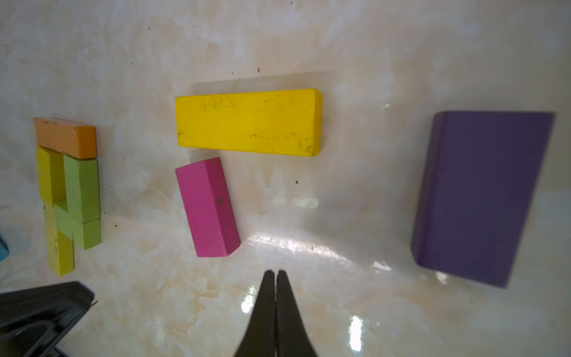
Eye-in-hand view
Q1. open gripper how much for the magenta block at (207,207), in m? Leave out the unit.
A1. 0.032

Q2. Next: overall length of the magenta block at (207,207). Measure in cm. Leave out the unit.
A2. 6.1

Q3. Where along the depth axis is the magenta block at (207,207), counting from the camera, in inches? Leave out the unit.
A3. 5.2

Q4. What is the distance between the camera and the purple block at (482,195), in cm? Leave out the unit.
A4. 7.5

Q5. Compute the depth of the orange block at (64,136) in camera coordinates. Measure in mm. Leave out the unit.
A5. 193

